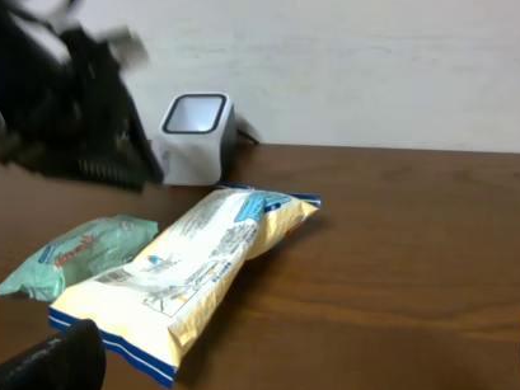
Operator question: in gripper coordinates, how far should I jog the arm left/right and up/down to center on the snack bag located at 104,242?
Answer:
Left: 0.184 m / down: 0.114 m
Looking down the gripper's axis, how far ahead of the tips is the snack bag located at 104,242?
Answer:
0.250 m
